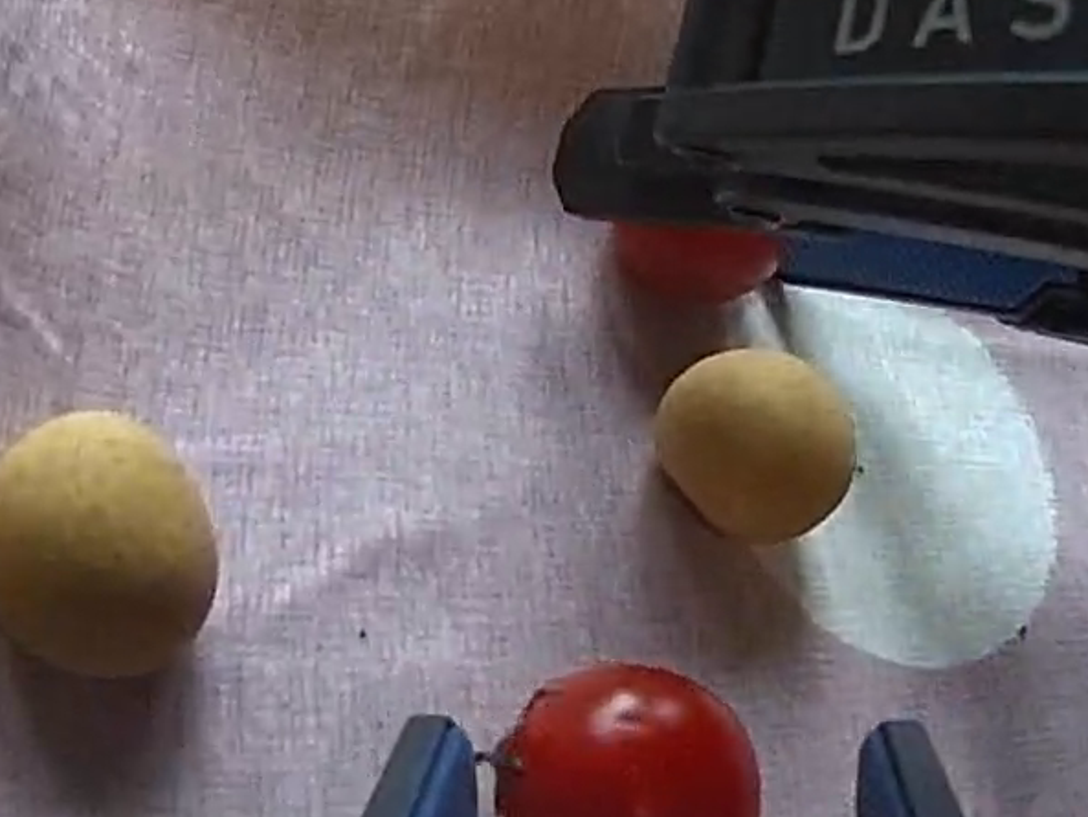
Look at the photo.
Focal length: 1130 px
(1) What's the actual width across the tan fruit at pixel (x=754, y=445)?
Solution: I'd put it at 0.028 metres.
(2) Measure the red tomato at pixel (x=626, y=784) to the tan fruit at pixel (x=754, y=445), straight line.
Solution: Approximately 0.052 metres.
